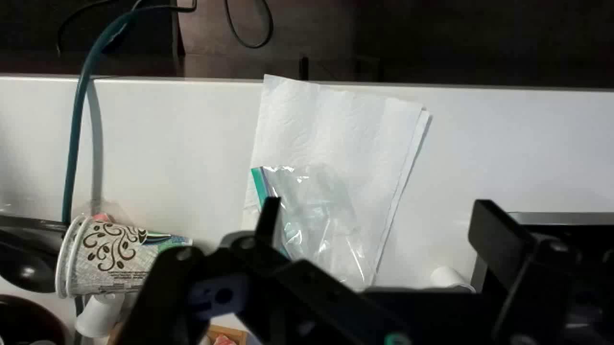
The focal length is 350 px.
Tell me how far into the scene point (x=28, y=52) sits, measured from the camera.
about 115.4 cm

Range to point (x=361, y=114)?
about 39.2 cm

How far are point (x=28, y=52) and point (x=119, y=247) from each other?
about 116.3 cm

Given point (x=119, y=247) and point (x=551, y=28), return the one farther from the camera.
point (x=551, y=28)

Distance of point (x=379, y=165) from the lens?
about 41.5 cm

Kindly provide the distance between point (x=477, y=101) and point (x=551, y=28).
about 113.6 cm

Estimate how far from the lens point (x=154, y=165) is.
about 40.9 cm

